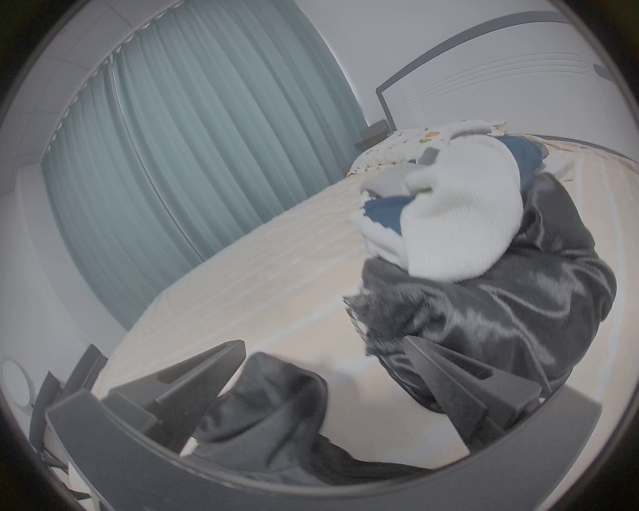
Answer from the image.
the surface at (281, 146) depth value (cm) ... 110.4
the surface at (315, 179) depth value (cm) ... 125.1
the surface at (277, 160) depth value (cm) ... 113.7
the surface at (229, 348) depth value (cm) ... 7.5
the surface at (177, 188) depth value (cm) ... 102.5
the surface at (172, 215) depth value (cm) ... 108.5
